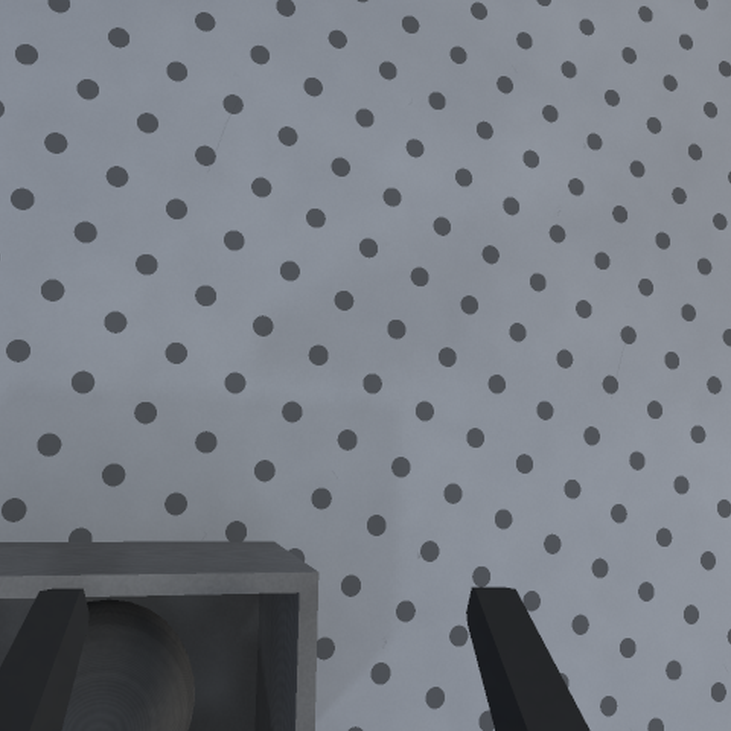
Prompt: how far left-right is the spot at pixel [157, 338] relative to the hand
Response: Something like 3 centimetres left.

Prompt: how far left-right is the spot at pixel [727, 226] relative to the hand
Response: Something like 16 centimetres right.

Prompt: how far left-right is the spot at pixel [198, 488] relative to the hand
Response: Something like 2 centimetres left.

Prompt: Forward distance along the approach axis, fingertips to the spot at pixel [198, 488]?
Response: About 6 centimetres along the axis.

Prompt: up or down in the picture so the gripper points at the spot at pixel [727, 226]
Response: Shift up.

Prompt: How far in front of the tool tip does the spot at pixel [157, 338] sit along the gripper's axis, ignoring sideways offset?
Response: I'd say 8 centimetres.

